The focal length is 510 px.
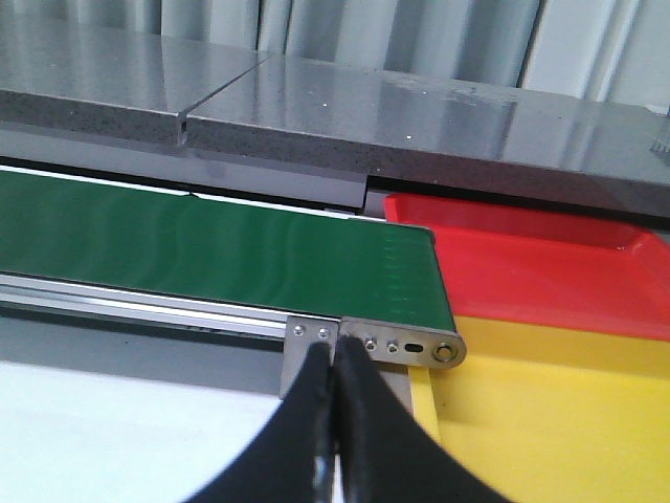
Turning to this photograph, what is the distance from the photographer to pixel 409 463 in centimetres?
6.8

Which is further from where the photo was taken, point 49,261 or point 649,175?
point 649,175

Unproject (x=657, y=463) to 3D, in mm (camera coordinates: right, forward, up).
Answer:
(211, 335, -145)

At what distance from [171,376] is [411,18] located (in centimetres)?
102.6

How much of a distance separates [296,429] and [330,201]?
1.878 feet

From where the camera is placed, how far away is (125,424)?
12.47 inches

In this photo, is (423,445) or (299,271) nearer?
(423,445)

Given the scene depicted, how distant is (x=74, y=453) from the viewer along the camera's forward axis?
0.29 m

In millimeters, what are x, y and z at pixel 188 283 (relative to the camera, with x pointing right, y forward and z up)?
(-93, 337, -29)

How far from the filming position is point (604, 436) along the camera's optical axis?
0.35 meters

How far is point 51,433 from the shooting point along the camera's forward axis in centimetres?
30.5

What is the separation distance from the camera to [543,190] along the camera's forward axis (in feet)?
1.97

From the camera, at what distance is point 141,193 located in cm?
45.3

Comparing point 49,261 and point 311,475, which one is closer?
point 311,475

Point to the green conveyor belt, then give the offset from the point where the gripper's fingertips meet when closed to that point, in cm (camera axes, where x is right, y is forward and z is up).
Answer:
(210, 246), offset (-9.3, 26.7, 2.6)

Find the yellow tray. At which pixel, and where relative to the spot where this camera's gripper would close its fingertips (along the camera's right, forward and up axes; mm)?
[555,410], offset (156, 252, -89)

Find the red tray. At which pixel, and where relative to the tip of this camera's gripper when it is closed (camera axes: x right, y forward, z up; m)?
(534, 267), offset (0.220, 0.454, 0.001)

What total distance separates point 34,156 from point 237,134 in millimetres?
265

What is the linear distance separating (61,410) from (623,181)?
23.34 inches

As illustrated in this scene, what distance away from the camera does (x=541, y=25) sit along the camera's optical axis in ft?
3.58
